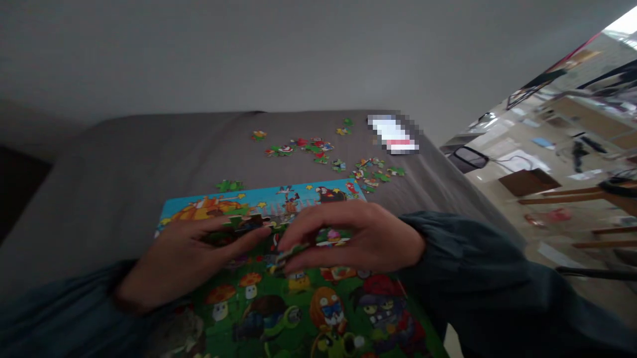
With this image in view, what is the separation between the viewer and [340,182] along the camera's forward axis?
29.4cm

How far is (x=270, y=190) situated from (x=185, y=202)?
0.12 m

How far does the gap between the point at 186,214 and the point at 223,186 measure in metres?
0.07

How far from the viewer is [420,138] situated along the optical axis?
406 millimetres

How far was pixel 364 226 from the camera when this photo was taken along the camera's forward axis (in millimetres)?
112

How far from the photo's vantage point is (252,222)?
159 millimetres

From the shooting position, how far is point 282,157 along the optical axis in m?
0.31

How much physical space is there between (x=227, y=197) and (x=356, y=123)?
35.8cm

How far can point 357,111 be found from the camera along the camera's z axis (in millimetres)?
435

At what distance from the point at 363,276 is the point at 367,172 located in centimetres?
22.0

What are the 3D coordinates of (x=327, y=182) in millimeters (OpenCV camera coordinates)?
(8, 8, 290)

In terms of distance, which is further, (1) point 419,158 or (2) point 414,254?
(1) point 419,158

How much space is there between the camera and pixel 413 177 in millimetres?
328

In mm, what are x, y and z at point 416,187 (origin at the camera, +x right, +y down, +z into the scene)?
(184, 20, 315)

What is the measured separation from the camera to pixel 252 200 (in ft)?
0.81

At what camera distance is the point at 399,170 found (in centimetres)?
33.3

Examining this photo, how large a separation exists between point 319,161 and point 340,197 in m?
0.11

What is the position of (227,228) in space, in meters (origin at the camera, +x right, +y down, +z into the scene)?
(-0.094, 0.063, 0.155)

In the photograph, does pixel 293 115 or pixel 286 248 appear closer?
pixel 286 248

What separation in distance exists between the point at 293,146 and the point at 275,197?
148mm
